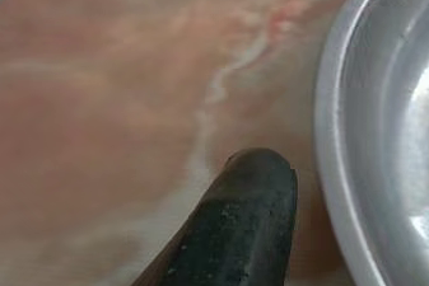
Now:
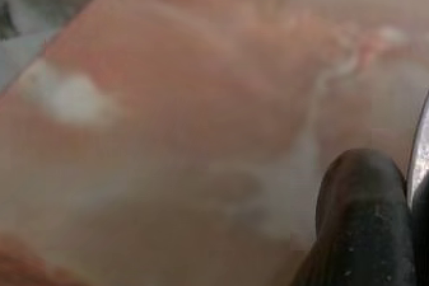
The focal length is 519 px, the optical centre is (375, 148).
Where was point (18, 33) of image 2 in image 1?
hidden
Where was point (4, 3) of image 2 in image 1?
hidden
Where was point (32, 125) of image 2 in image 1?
out of view
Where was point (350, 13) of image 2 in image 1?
out of view
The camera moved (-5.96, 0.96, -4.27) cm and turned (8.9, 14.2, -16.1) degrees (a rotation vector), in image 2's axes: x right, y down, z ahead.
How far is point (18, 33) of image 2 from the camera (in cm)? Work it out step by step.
Match in image 1: hidden, so can't triangulate
Estimated depth ≈ 102.3 cm
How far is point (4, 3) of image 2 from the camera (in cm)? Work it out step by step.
Match in image 1: hidden, so can't triangulate
Estimated depth ≈ 104.8 cm
